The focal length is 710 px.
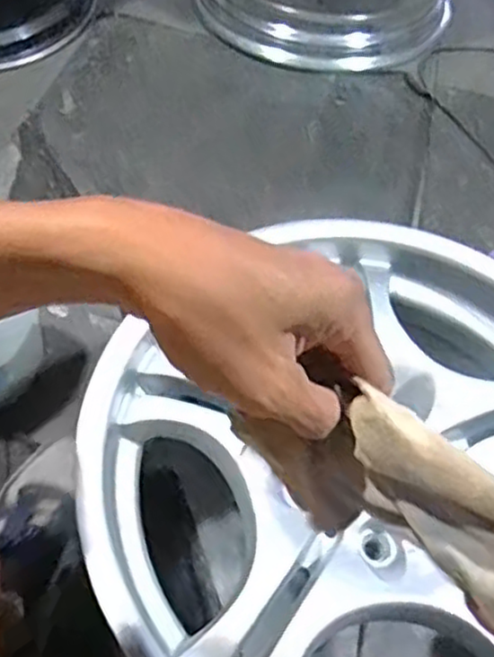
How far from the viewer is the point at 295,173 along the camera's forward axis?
103.0cm

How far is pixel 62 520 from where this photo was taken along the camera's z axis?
65.8 centimetres

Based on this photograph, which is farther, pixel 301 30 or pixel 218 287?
pixel 301 30

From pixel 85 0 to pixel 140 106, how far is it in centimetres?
35.3

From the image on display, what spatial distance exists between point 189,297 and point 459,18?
1.290 meters

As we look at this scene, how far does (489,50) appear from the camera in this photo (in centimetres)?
128.8

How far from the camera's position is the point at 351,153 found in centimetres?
107.9

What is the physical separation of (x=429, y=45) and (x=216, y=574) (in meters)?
0.978

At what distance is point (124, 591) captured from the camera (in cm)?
49.9

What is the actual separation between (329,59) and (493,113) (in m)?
0.305

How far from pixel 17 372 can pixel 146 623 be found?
0.355 meters

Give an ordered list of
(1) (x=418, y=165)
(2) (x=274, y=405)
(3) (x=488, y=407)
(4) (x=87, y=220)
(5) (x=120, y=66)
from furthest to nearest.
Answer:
(5) (x=120, y=66) → (1) (x=418, y=165) → (3) (x=488, y=407) → (2) (x=274, y=405) → (4) (x=87, y=220)

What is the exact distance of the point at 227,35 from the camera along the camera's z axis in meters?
1.269

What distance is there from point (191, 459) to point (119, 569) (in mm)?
272

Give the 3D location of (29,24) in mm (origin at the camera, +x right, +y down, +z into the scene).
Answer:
(-379, -529, 1192)

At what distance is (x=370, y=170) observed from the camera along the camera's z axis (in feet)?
3.456

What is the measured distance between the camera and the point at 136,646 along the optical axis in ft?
1.567

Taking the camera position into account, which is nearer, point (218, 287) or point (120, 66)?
point (218, 287)

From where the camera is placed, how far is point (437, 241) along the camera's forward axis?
2.278ft

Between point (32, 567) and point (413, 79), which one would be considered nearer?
point (32, 567)

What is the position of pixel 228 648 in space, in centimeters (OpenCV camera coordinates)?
(-1.3, 21.6, 49.9)

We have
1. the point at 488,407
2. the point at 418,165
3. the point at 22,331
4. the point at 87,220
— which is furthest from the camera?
the point at 418,165

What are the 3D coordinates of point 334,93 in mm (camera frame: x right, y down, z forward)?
(148, -396, 1172)
